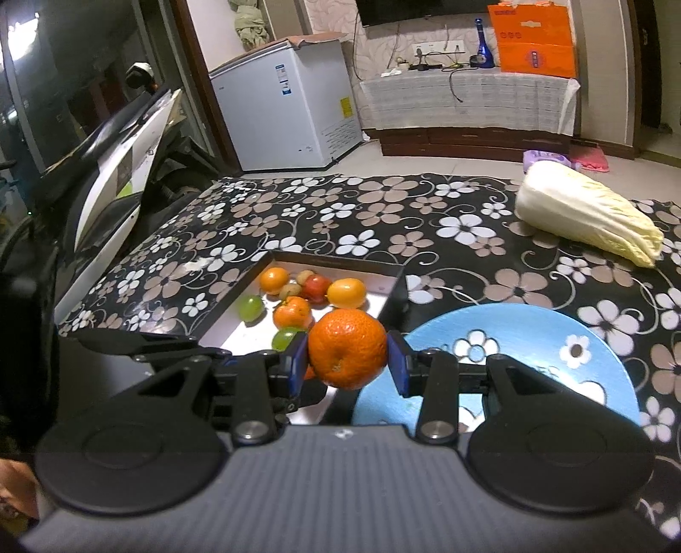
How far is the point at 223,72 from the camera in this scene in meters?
1.786

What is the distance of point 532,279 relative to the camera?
291 millimetres

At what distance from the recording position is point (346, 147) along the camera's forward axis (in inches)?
82.22

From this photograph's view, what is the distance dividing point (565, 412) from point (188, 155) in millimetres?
1535

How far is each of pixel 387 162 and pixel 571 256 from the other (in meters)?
1.654

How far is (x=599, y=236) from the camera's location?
0.271 meters

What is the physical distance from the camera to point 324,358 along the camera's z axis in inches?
5.07

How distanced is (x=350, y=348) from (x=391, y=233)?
307 mm

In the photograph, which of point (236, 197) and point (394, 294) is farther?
point (236, 197)

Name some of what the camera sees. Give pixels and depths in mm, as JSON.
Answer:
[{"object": "white chest freezer", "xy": [289, 106], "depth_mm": 1744}, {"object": "scooter", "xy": [119, 161], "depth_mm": 900}, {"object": "blue cartoon plate", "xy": [531, 340], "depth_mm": 220}, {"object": "orange box", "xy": [536, 41], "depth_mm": 1017}, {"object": "tray", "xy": [336, 262], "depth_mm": 331}]

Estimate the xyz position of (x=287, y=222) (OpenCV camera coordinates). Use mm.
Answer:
(-96, -64, 515)

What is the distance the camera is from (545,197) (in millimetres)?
299

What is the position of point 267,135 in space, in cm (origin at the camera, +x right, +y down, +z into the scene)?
(-52.9, -85.5, 197.4)

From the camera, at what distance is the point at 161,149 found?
108.9cm

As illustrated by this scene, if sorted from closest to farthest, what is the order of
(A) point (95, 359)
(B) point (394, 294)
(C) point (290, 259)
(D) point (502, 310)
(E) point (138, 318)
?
(A) point (95, 359)
(D) point (502, 310)
(B) point (394, 294)
(C) point (290, 259)
(E) point (138, 318)

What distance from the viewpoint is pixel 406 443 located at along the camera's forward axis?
5.3 cm

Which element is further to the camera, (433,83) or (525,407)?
(433,83)

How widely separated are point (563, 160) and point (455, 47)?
3.217 feet
